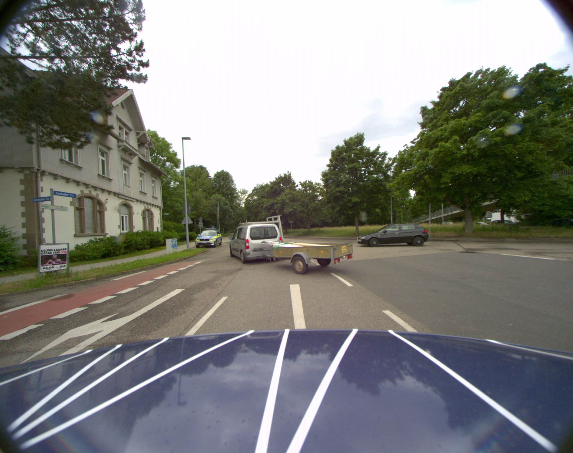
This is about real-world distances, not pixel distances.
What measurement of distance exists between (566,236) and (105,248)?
31.0m

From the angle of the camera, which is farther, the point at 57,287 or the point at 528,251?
the point at 528,251

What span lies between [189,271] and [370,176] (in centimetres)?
2020

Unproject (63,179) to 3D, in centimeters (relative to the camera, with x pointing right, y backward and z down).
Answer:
(-1266, -1135, -275)

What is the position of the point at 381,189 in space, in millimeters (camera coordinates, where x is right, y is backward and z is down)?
(11412, -24445, -4788)

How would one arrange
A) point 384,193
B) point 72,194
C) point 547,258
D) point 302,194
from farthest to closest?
1. point 302,194
2. point 384,193
3. point 72,194
4. point 547,258

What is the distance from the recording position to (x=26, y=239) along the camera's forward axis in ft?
31.6

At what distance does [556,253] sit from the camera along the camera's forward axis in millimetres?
8797

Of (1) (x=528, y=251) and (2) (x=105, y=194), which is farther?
(2) (x=105, y=194)

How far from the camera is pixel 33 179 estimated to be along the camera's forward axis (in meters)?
9.75

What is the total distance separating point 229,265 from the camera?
929 centimetres

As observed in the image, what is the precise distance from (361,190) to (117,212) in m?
25.7

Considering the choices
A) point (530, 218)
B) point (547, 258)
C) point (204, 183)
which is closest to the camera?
point (547, 258)

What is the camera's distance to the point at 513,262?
7253mm

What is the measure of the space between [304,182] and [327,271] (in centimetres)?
2759

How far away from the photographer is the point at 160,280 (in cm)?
708

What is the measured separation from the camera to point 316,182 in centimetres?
3625

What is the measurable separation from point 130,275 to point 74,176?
908cm

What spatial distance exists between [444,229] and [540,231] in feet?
22.8

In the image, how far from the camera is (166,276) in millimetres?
7612

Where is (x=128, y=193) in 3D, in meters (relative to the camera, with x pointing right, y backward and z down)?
(-14.19, -17.95, -3.17)

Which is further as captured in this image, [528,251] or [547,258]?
[528,251]

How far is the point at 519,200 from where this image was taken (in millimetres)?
14836
